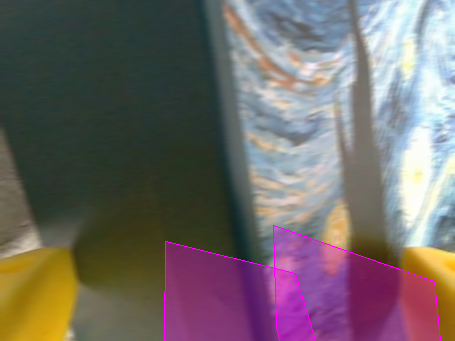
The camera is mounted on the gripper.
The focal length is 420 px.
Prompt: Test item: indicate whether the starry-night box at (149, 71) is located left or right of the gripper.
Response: The starry-night box at (149, 71) lies to the gripper's left.

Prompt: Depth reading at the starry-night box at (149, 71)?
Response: The z-distance from the camera to the starry-night box at (149, 71) is 5.5 cm.

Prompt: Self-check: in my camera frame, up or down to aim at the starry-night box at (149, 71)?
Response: Judging by the wrist camera, the tool tip reaches alignment with the starry-night box at (149, 71) by moving up.

